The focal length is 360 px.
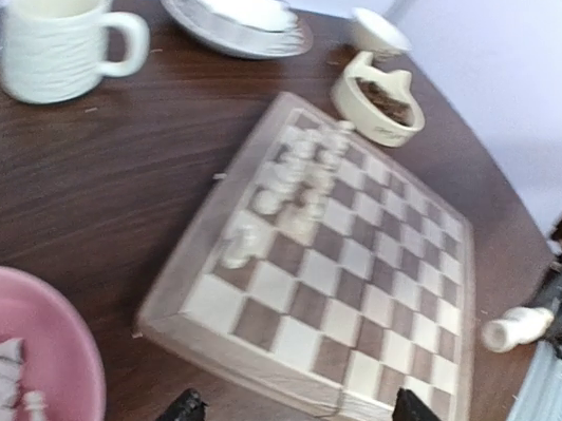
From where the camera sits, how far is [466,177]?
536 mm

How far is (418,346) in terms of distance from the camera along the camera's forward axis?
0.272 meters

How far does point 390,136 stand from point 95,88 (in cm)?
35.3

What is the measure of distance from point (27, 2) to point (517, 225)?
762 mm

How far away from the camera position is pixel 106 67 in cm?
28.7

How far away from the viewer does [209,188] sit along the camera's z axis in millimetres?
295

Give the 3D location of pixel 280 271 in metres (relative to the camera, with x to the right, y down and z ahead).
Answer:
(0.000, 0.044, 0.253)

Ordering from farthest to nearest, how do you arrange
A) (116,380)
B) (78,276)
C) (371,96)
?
1. (371,96)
2. (78,276)
3. (116,380)

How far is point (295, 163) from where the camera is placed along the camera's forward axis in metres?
0.320

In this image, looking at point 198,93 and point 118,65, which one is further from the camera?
point 198,93

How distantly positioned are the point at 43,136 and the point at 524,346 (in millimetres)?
602

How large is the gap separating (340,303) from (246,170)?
130 mm

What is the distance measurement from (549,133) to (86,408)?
2.748 ft

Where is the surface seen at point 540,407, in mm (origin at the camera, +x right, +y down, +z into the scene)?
(345, 262, 334)

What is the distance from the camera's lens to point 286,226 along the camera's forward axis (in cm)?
27.7

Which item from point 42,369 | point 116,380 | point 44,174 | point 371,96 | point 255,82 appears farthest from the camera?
point 371,96

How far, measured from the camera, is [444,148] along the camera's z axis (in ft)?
1.809

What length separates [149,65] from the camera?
0.342 meters

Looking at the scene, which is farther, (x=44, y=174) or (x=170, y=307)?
(x=44, y=174)

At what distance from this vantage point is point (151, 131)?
299 millimetres

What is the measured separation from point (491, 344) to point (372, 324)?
0.477 ft

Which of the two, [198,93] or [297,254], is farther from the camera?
[198,93]

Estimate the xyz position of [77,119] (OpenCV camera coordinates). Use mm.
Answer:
(-177, -80, 269)
